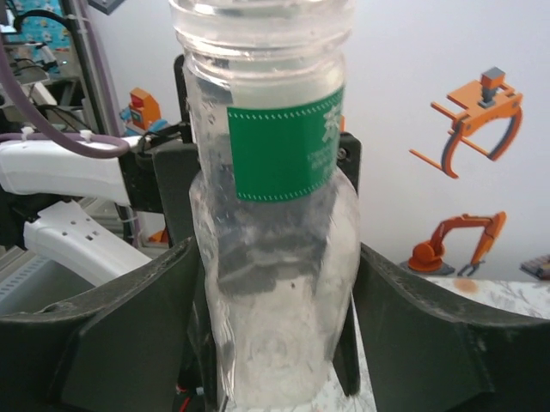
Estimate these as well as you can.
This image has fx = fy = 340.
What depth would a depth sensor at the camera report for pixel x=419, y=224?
26.1 inches.
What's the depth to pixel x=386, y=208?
25.8 inches.
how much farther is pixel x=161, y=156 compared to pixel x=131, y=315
3.1 inches.
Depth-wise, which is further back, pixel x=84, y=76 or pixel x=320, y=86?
Pixel x=84, y=76.
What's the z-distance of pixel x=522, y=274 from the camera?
26.9 inches.
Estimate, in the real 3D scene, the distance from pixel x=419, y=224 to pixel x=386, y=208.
3.0 inches.
